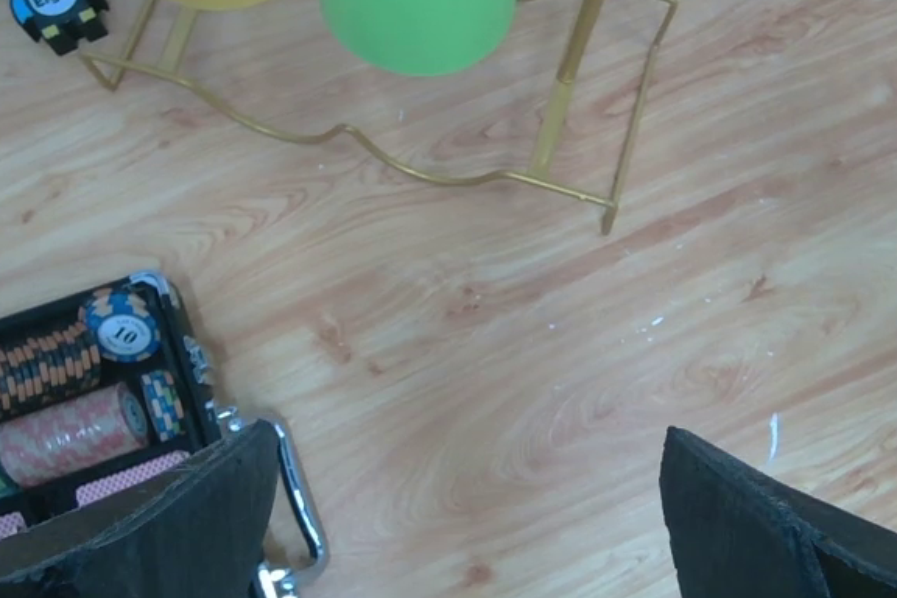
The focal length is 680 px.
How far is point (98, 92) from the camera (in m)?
0.439
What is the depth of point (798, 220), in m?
0.461
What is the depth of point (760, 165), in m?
0.465
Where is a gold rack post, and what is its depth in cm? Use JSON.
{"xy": [122, 61], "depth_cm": 43.6}
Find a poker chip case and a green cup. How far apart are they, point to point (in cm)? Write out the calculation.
Poker chip case: pixel (7, 441), depth ≈ 35.8 cm
Green cup: pixel (419, 28), depth ≈ 24.5 cm
Difference across the image ≈ 28.3 cm
Depth difference = 35.8 - 24.5 = 11.3 cm
Distance = √(difference across the image² + depth difference²) = √(28.3² + 11.3²) = 30.5 cm
